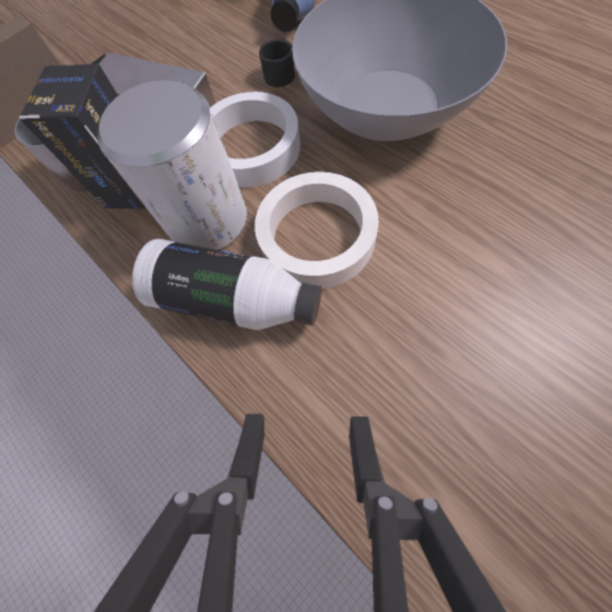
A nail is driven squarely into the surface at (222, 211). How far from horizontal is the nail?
about 0°

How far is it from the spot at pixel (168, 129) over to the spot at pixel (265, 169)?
about 4.5 in

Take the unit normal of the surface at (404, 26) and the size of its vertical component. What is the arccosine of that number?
about 55°

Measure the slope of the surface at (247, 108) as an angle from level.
about 90°

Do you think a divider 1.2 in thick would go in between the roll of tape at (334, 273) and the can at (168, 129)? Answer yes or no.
no

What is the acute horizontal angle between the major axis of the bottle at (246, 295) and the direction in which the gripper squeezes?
about 13°

